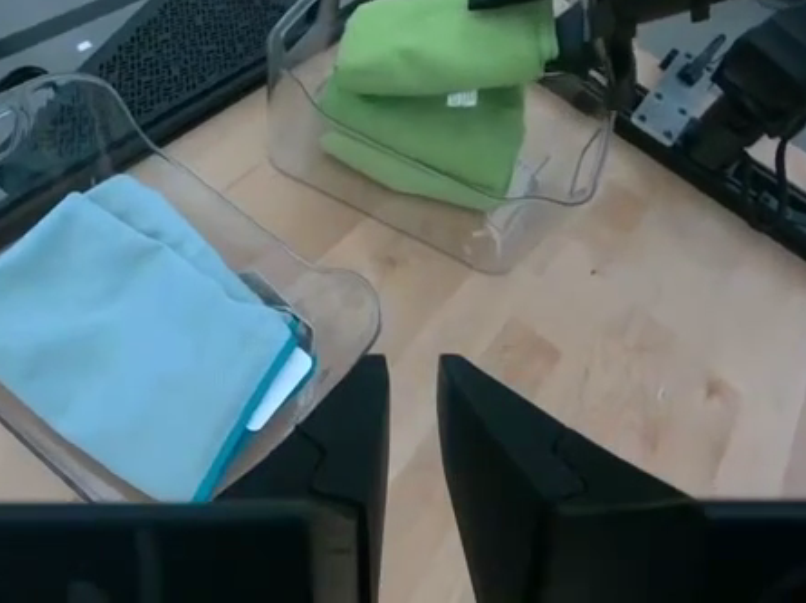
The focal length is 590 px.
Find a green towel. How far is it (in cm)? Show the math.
Position in the image: (422, 47)
Opposite edges: (340, 53), (552, 27)
Size in the image = sqrt((552 - 340)^2 + (53 - 27)^2) = 214 px
Real size ≈ 15.3 cm
Distance from the camera = focal length * real size / size in the image = 590 * 15.3 / 214 = 42.2 cm
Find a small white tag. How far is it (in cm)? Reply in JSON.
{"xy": [462, 98], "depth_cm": 44.8}
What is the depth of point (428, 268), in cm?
47.1
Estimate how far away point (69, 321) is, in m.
0.329
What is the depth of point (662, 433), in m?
0.440
